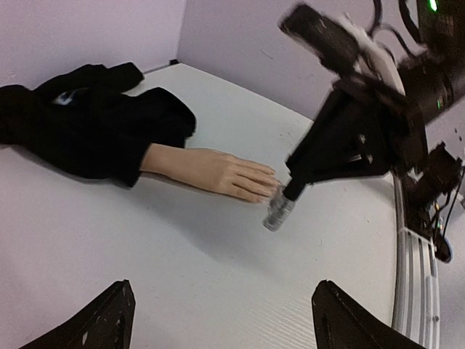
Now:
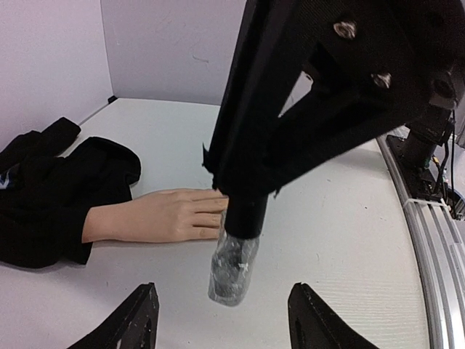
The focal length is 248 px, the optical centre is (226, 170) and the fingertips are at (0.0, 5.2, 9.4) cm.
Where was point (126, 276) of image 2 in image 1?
[166, 207]
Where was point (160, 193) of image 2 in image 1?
[212, 151]
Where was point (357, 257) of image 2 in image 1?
[351, 254]
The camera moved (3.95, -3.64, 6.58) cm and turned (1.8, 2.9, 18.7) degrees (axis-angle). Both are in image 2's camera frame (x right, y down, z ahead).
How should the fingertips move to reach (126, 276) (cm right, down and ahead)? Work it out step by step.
Same point in image 1: (166, 207)
Lens distortion: too large to triangulate
Depth ≈ 24.7 cm
Right of the camera ≈ -11.3 cm
Down from the camera ≈ 12.0 cm
Offset = (right, down, depth) - fingertips = (-11.3, 12.0, 24.7) - (0.0, 5.2, 9.4) = (-11.3, 6.8, 15.3) cm
Would closing now pinch that exact spot? no
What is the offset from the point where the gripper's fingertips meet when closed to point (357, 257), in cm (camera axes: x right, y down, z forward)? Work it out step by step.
Same point in image 1: (351, 254)
Lens distortion: too large to triangulate
Depth ≈ 26.4 cm
Right of the camera ≈ 16.3 cm
Down from the camera ≈ 10.7 cm
Offset = (right, down, depth) - fingertips = (16.3, 10.7, 26.4) - (0.0, 5.2, 9.4) = (16.3, 5.5, 17.0) cm
Would closing now pinch that exact spot? no
